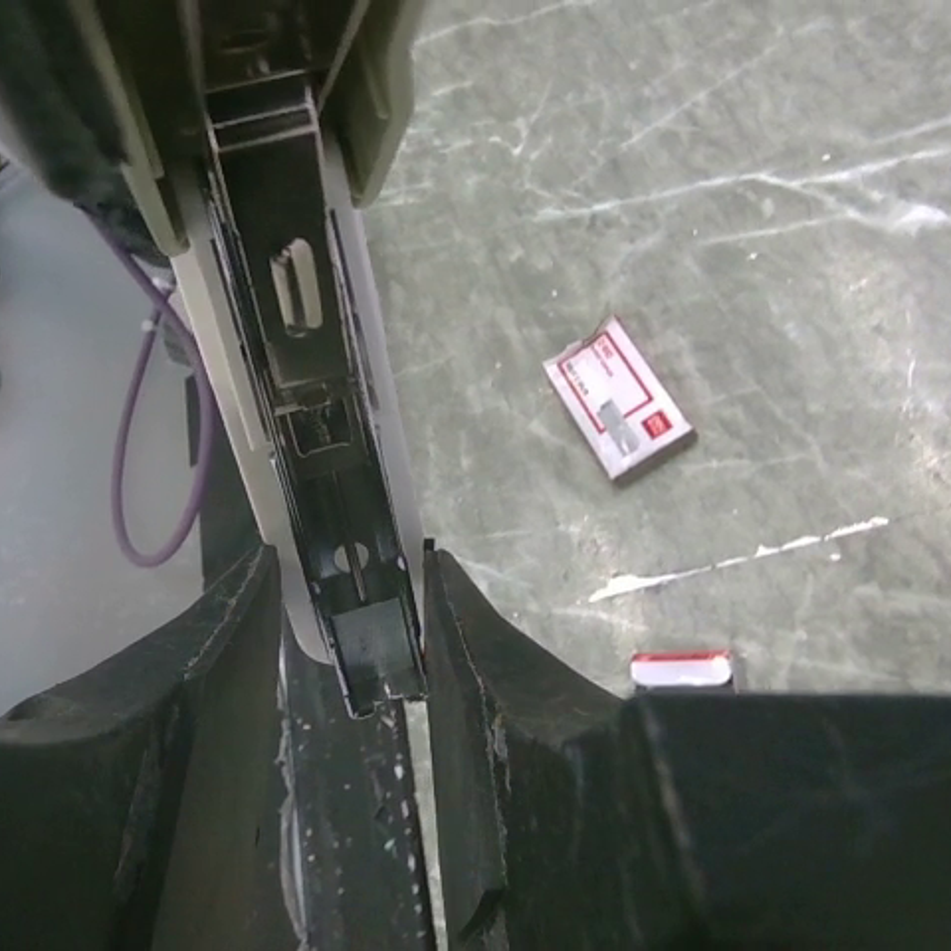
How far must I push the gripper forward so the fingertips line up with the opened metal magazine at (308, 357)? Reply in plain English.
I'd say 12mm.
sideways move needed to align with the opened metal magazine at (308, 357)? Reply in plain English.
About 6mm left, I think.
